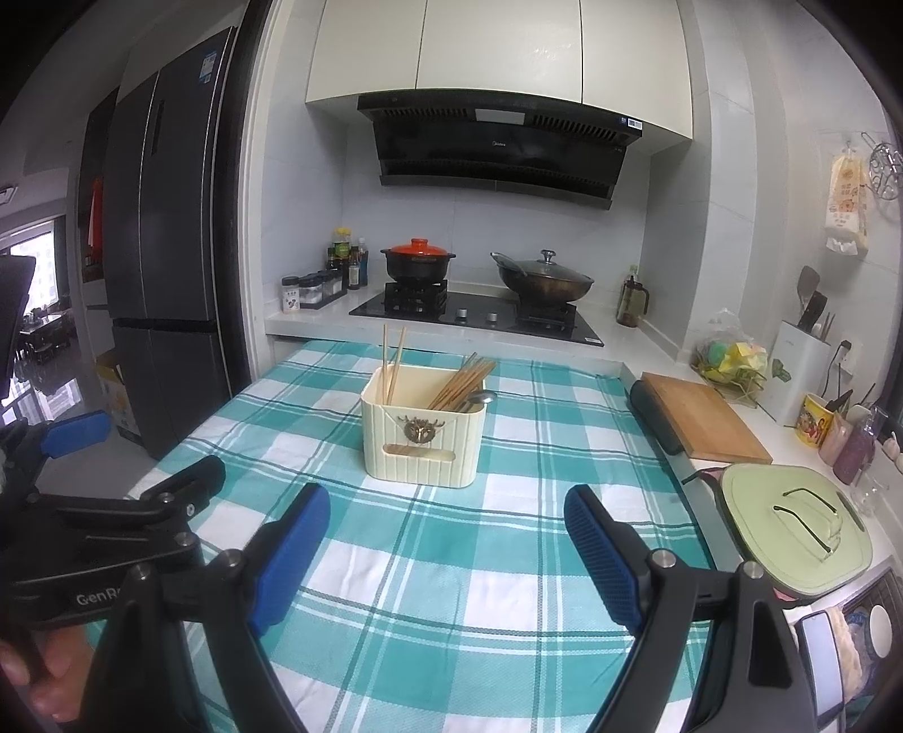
To set a cup down right next to the wooden cutting board at (710, 431), which side of the image should it go on, left or right?
Answer:
right
Turning the picture 90 degrees clockwise into portrait, which half would hold the wooden cutting board at (710, 431), the top or bottom?
Answer:
bottom
